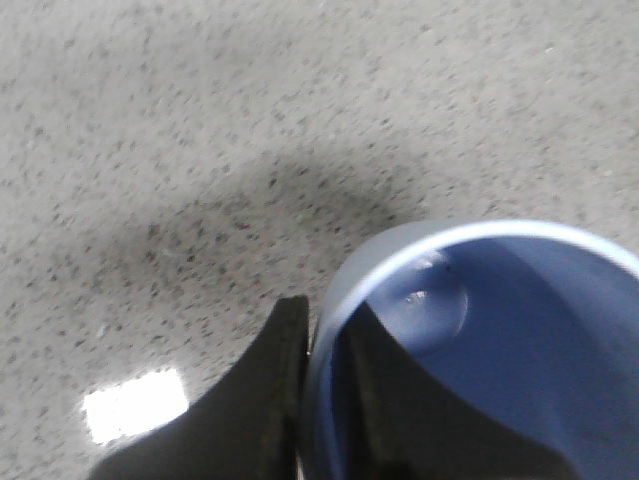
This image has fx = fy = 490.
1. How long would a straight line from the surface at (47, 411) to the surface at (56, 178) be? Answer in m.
Somewhere around 0.090 metres.
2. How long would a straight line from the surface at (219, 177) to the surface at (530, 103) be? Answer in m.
Somewhere around 0.150 metres.
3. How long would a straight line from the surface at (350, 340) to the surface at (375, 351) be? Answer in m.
Somewhere around 0.007 metres.
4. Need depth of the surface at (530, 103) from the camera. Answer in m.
It's about 0.235 metres away.
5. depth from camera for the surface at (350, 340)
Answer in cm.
It's about 9.6 centimetres away.
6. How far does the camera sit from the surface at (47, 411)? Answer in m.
0.189 metres.
